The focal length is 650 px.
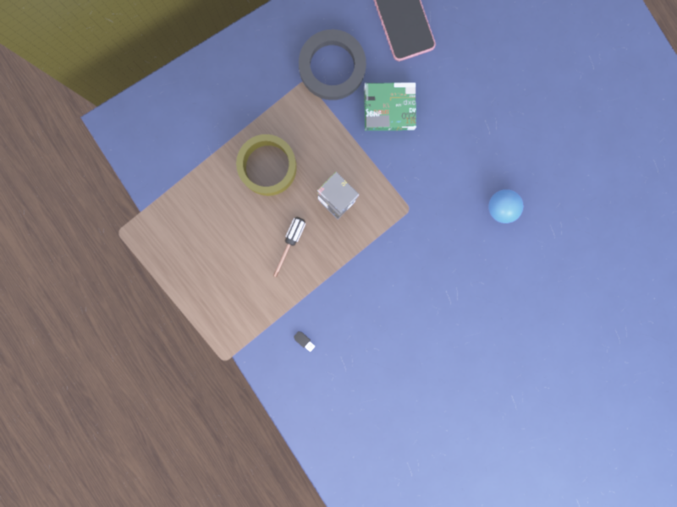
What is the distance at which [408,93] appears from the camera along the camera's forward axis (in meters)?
1.099

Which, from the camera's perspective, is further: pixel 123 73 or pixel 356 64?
pixel 123 73

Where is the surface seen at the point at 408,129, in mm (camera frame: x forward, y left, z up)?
(1123, -120, 213)

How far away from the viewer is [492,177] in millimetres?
1132

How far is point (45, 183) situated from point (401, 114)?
1.174 m

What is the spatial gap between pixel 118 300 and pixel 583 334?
4.099 ft

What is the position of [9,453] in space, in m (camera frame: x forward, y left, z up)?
(1.818, 0.917, -0.558)

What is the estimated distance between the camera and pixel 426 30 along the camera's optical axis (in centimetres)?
112.1

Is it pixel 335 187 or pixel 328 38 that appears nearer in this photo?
pixel 335 187

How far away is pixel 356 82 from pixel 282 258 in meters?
0.325

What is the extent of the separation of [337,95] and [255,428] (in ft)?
3.551

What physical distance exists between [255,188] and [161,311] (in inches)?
34.61

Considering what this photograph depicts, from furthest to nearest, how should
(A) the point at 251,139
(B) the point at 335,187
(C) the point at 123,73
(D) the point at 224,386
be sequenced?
1. (D) the point at 224,386
2. (C) the point at 123,73
3. (A) the point at 251,139
4. (B) the point at 335,187

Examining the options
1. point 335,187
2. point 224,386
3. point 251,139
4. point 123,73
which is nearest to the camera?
point 335,187

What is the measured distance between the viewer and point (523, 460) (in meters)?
1.133

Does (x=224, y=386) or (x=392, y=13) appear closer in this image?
(x=392, y=13)

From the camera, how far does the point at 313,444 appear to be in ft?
3.689

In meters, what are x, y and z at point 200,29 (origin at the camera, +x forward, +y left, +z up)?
(1.315, 0.279, 0.451)

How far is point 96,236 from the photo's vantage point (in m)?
1.824

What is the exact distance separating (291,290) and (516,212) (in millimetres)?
401

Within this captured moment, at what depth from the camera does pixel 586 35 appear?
1136 mm

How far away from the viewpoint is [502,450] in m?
1.133

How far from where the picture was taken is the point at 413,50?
1.121m
